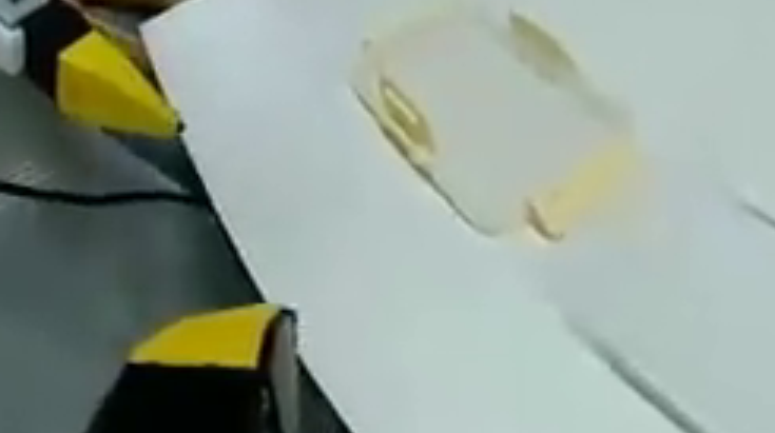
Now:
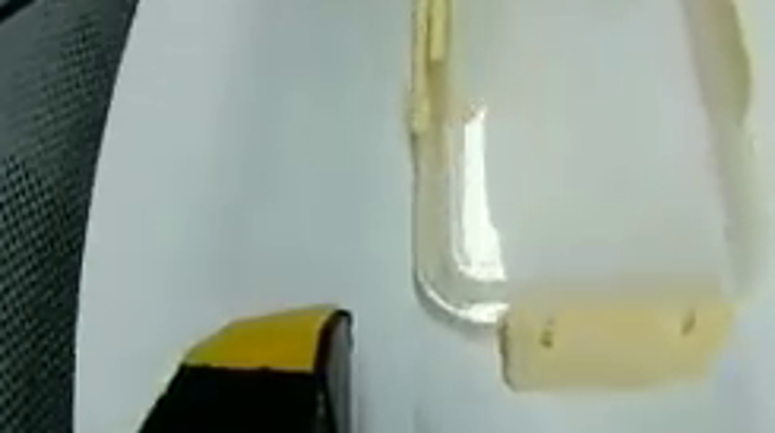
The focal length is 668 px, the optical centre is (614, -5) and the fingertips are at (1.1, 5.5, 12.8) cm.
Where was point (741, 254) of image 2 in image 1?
[618, 127]
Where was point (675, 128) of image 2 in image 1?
[545, 97]
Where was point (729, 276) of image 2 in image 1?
[619, 139]
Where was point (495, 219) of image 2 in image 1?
[487, 178]
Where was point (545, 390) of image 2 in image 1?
[566, 232]
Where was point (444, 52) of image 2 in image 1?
[417, 117]
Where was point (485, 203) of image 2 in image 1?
[478, 175]
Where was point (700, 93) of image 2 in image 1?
[547, 76]
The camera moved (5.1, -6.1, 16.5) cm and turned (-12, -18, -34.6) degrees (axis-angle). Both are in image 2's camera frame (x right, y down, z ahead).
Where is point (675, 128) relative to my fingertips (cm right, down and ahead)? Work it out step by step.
In image 1: (545, 97)
Lens distortion: small
Without the rotation = (545, 97) rotated by (12, 18, 34.6) degrees = (740, -31)
Parallax in y = -31 - 128 = -159 px
Pixels from centre = -31 - (-5) = -26 px
Depth = (focal length * move down - pixels from centre * move ahead) / parallax = (668 * (-6.1) - (-26) * 16.5) / (-159) = (-4074.8 - (-429)) / (-159) = -3645.8 / (-159) = 22.9 cm
Right of the camera = (x - centre x) * depth / focal length = (675 - 614) * 22.9 / 668 = 2.1 cm
Down from the camera = (y - centre y) * depth / focal length = (128 - (-5)) * 22.9 / 668 = 4.6 cm
From the fingertips = (right, down, depth) - fingertips = (2.1, 4.6, 22.9) - (1.1, 5.5, 12.8) = (1.0, -0.9, 10.1) cm
Between the fingers? no
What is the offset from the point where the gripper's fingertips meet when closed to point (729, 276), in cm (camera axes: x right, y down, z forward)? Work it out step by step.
In image 1: (619, 139)
Lens distortion: too large to triangulate
Depth ≈ 19.4 cm
Right of the camera ≈ 3.6 cm
Down from the camera ≈ 8.8 cm
From the fingertips = (right, down, depth) - fingertips = (3.6, 8.8, 19.4) - (1.1, 5.5, 12.8) = (2.5, 3.3, 6.6) cm
Between the fingers? no
